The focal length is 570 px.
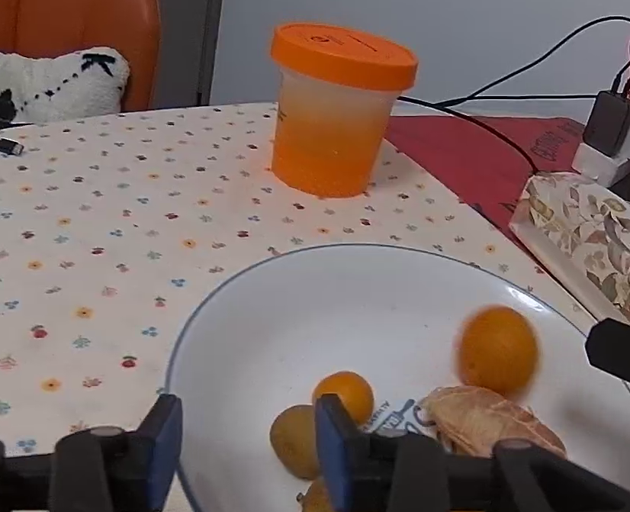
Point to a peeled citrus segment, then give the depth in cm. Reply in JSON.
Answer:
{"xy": [486, 424], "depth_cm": 21.5}

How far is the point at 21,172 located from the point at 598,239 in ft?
1.277

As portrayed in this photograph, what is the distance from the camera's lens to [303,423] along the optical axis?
197mm

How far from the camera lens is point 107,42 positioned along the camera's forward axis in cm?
72.1

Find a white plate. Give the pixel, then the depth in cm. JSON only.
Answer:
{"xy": [334, 313], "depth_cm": 26.5}

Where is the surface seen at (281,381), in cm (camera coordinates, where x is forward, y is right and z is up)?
(23.5, -1.4, -5.2)

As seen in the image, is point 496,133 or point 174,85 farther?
point 174,85

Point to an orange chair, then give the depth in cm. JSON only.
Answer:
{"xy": [14, 1], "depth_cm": 71.0}

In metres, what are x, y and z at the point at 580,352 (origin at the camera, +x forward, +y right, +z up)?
(0.252, 0.130, -0.045)

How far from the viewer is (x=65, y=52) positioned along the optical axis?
745 millimetres

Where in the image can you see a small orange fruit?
(343,395)

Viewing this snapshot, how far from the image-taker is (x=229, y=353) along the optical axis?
22.2 cm

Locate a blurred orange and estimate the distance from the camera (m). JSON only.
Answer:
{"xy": [498, 349], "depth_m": 0.239}

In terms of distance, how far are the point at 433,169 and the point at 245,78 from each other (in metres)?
1.254

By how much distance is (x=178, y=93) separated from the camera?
5.762 ft

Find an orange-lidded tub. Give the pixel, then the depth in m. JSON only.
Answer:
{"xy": [338, 119], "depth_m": 0.369}

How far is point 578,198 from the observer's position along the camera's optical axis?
1.178ft

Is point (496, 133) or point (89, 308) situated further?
point (496, 133)

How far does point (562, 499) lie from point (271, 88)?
59.86 inches

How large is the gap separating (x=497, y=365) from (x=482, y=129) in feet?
1.371

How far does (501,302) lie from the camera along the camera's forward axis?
277 mm

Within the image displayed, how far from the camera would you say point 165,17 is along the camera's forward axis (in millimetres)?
1573

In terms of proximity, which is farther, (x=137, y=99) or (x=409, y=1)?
(x=409, y=1)
